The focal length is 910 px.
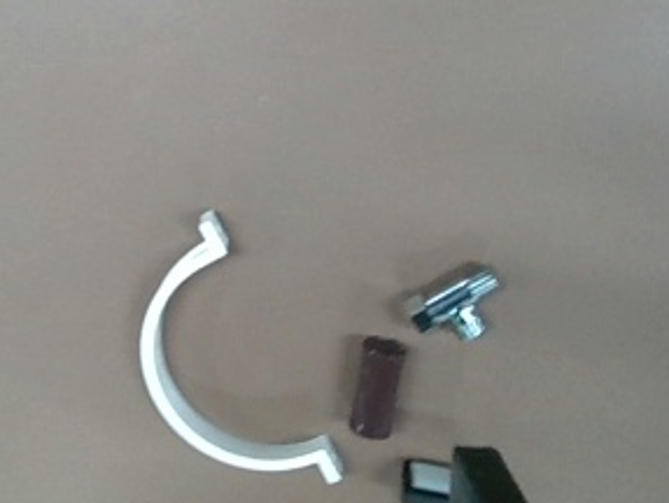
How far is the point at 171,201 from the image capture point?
1.960ft

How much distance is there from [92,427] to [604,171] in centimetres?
38.9

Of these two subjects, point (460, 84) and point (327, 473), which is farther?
point (327, 473)

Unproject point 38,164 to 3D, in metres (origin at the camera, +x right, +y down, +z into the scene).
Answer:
(-0.200, -0.059, 0.592)

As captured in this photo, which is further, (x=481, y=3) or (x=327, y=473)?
(x=327, y=473)

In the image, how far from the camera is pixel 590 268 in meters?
0.604

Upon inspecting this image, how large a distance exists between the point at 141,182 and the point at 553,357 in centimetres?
29.6

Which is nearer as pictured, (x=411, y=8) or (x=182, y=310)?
(x=411, y=8)

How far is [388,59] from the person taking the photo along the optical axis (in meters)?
0.569

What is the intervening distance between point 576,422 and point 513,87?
229 millimetres

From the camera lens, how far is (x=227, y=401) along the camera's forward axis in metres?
0.635

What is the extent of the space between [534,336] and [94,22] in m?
0.355

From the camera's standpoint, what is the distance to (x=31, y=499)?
0.661m

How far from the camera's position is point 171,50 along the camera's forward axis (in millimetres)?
570

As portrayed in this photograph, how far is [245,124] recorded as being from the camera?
1.911ft

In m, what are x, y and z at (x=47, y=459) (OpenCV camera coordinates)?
(-0.208, 0.150, 0.652)

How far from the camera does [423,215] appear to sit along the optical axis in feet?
1.957

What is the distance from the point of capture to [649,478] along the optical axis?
643 millimetres

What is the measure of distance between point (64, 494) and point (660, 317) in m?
0.430

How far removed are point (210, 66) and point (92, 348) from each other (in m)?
0.215

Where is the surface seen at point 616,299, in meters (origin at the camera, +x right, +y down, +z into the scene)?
(0.180, 0.029, 0.609)
